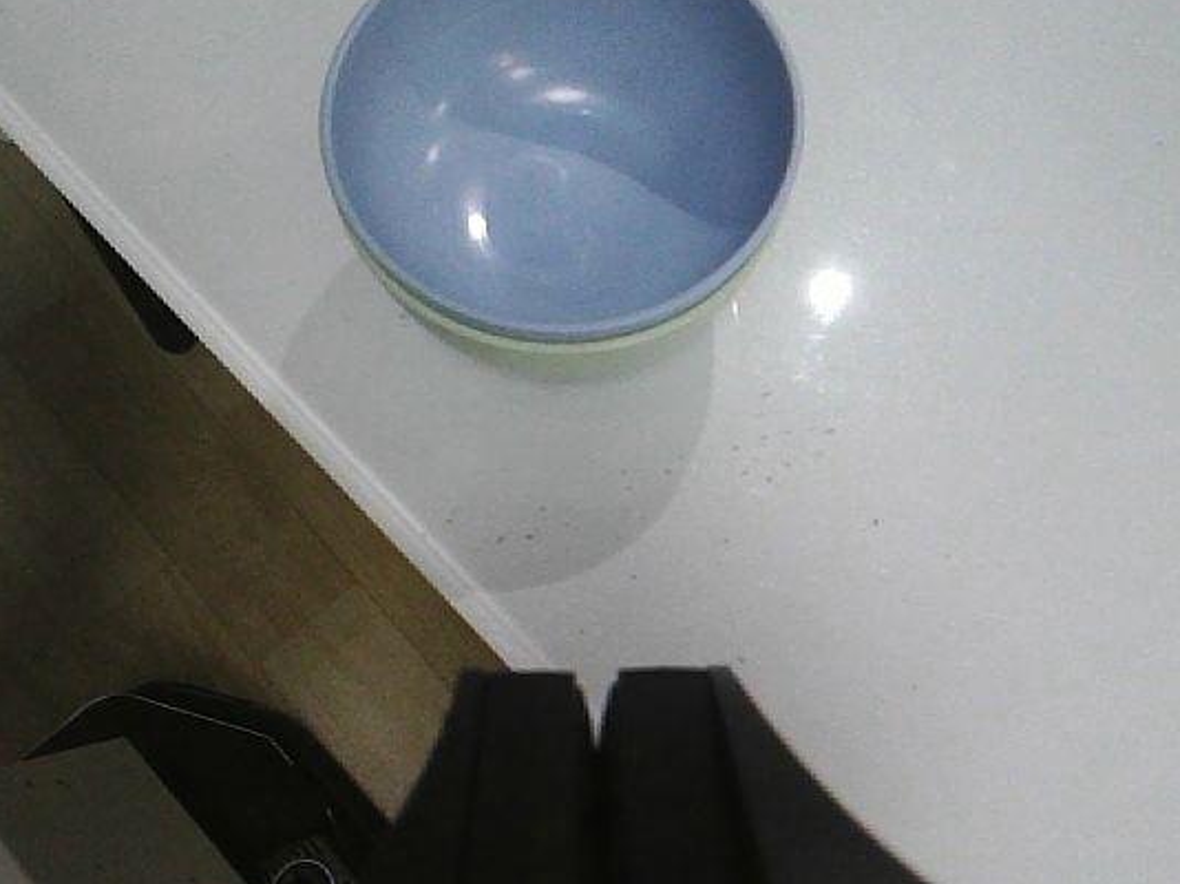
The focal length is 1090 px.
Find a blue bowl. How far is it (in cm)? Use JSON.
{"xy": [562, 131], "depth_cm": 36.2}
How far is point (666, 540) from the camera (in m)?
0.332
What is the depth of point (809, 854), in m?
0.081
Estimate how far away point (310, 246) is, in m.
0.371
